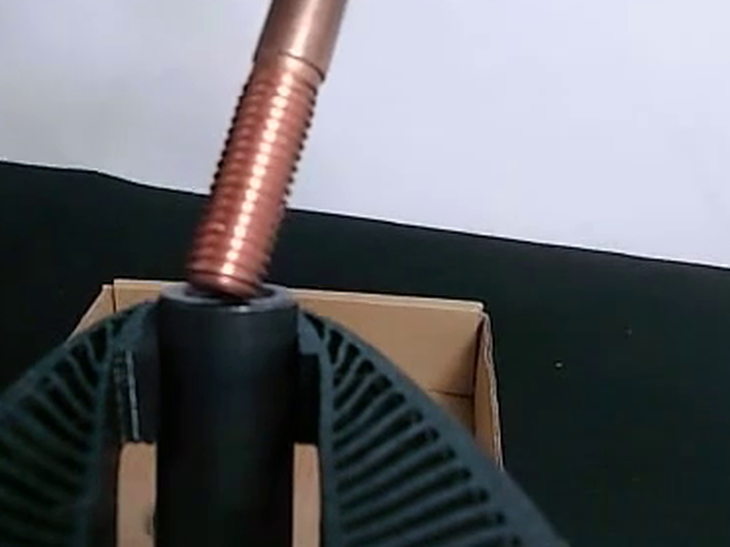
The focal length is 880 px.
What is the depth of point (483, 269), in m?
0.466
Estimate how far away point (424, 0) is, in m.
0.453
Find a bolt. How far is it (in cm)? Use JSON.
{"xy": [265, 153], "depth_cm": 12.8}
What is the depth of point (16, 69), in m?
0.556
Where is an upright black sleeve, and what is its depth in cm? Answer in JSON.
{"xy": [220, 447], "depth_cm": 12.2}
